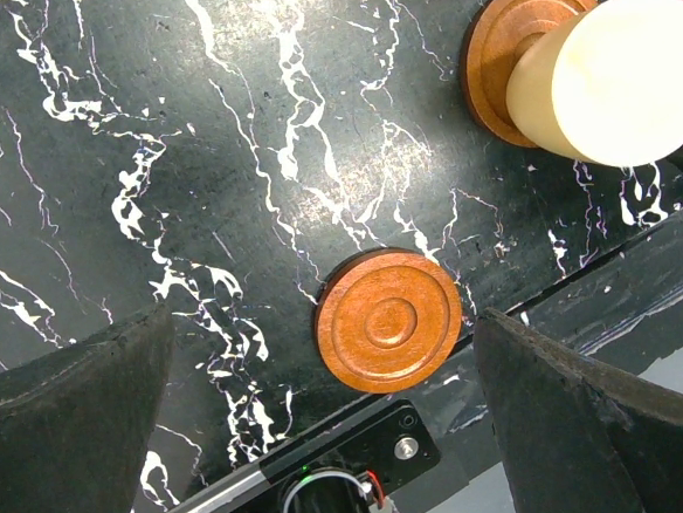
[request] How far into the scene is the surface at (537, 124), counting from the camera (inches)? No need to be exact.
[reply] 11 in
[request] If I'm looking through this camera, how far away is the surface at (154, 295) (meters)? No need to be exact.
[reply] 0.33 m
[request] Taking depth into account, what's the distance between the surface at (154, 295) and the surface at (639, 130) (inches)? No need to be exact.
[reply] 12 in
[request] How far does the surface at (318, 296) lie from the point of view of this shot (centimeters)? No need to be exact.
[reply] 36 cm
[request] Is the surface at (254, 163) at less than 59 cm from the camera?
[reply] yes
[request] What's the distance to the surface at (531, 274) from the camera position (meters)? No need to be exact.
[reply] 0.40 m
